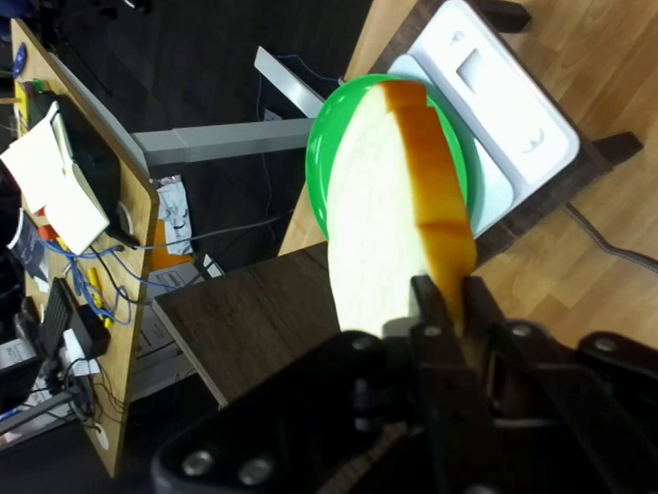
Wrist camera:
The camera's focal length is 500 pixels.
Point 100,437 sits 182.9 centimetres from the camera.
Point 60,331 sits 175.9 centimetres from the camera.
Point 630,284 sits 46.9 centimetres from the camera.
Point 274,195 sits 216.3 centimetres from the camera.
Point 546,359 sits 11.0 centimetres from the camera.
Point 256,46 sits 195.3 centimetres from the camera.
